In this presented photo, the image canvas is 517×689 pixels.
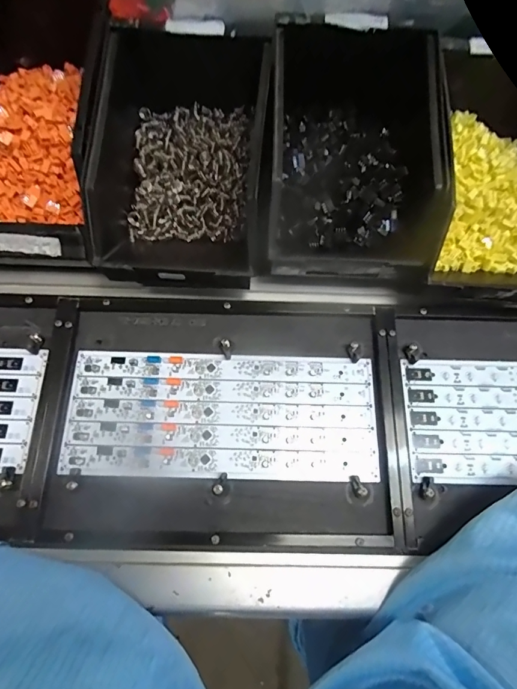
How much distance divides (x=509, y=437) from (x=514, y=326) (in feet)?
0.385

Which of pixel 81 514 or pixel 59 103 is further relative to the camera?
pixel 59 103

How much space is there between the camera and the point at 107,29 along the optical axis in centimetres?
36.1

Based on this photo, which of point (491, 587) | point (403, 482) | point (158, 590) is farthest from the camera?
point (403, 482)

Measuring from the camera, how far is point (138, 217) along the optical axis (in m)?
0.423

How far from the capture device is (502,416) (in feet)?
1.252

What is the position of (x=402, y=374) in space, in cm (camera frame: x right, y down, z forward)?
(14.6, 3.0, 39.4)

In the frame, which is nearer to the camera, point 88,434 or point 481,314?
point 88,434

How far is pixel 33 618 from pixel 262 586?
0.554ft

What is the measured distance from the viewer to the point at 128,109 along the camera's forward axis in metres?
0.427

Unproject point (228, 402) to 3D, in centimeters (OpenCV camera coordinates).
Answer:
(-3.0, 5.7, 38.4)

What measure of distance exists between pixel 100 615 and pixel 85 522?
0.292 ft

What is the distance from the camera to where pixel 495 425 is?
14.92 inches

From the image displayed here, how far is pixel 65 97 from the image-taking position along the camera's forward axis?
41.0 cm

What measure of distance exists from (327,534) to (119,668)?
7.08 inches

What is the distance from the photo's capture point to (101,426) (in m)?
0.375

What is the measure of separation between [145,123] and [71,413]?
0.321 meters

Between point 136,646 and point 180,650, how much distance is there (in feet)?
0.103

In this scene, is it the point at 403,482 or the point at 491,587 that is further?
the point at 403,482

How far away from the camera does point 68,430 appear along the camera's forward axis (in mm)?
371

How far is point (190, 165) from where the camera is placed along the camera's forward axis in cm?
42.8

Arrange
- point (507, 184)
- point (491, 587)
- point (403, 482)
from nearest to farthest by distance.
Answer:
point (491, 587) → point (403, 482) → point (507, 184)

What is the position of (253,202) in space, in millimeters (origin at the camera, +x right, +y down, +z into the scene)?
(-4, -120, 329)
